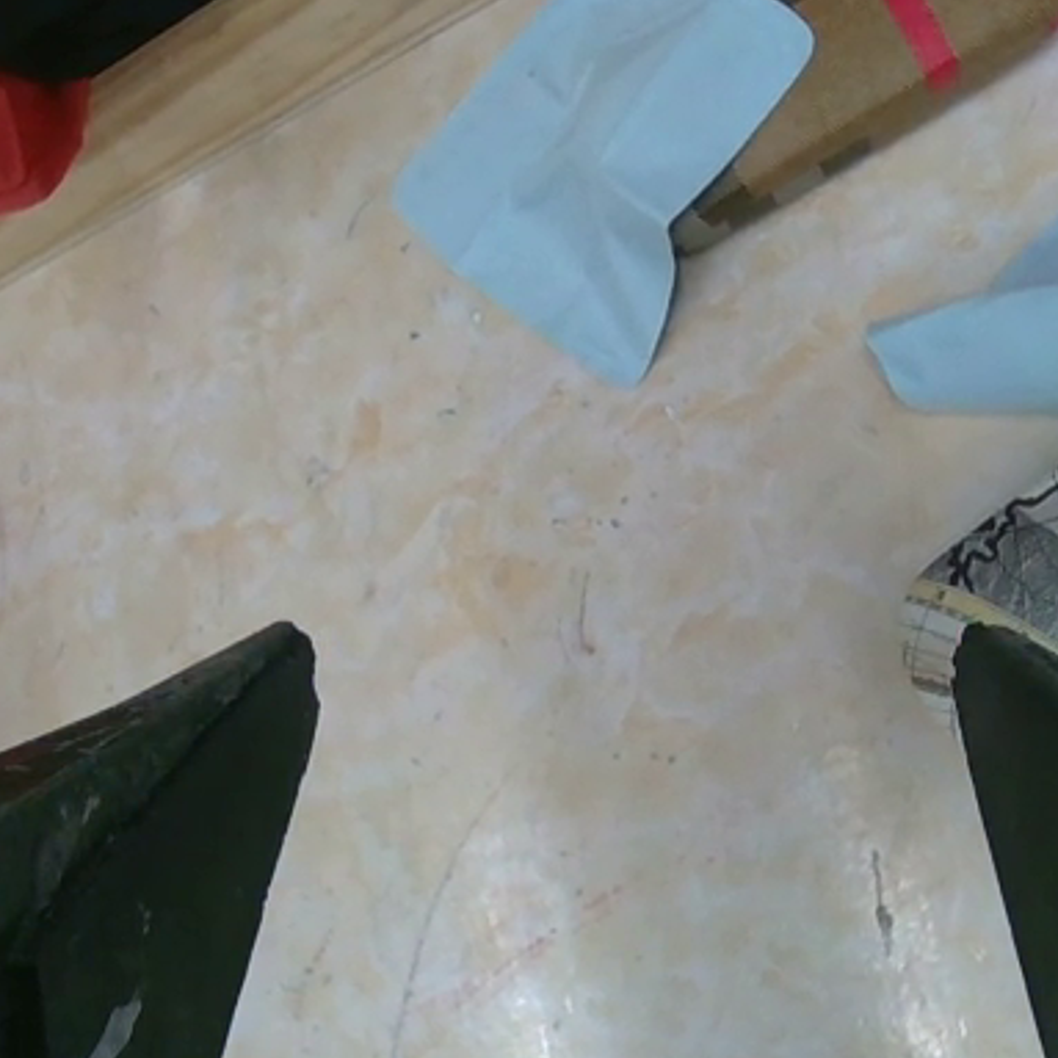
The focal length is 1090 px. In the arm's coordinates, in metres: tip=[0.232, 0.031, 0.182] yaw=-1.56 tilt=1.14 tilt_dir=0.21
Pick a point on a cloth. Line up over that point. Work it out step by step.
Cloth: at (633, 87)
Spot straight below the gripper: (883, 697)
Gap right in the image ≈ -0.062 m
Gap up in the image ≈ 0.183 m
Image right, in the arm's axes = (cos(yaw), sin(yaw)) = (cos(-1.56), sin(-1.56)) = (0.011, -1.000)
Image up, in the arm's axes = (-sin(yaw), cos(yaw)) = (1.000, 0.011)
Move = gap right · image right + gap up · image up = -0.062 · (0.011, -1.000) + 0.183 · (1.000, 0.011) = (0.182, 0.064) m
Target = tip + move = (0.232, 0.031) + (0.182, 0.064) = (0.414, 0.095) m
Length of the move = √(0.182² + 0.064²) = 0.193 m
Lined up already (within 0.02 m)? 0.193 ≥ 0.02, so no
